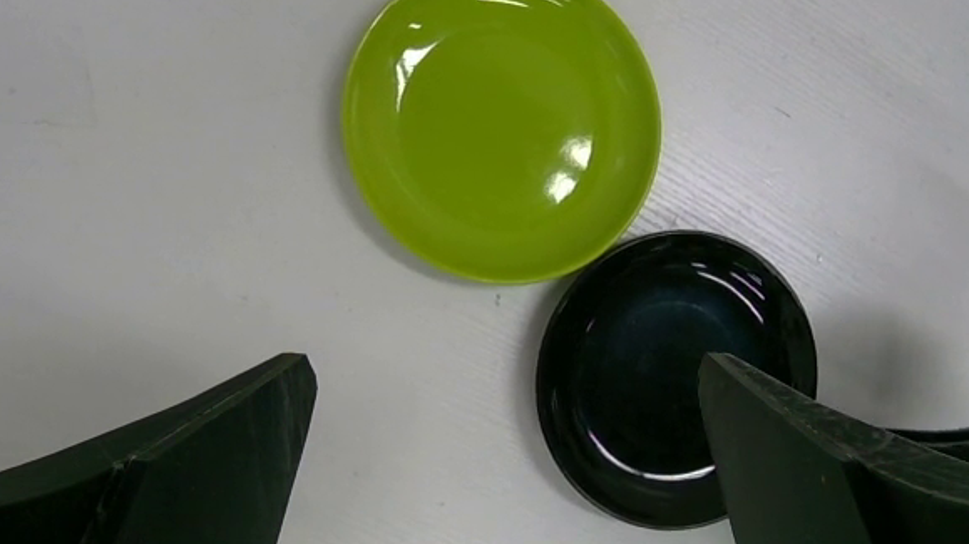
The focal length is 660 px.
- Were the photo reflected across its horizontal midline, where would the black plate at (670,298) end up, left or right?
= right
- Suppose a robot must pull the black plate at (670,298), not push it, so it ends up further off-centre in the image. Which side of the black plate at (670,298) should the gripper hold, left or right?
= right
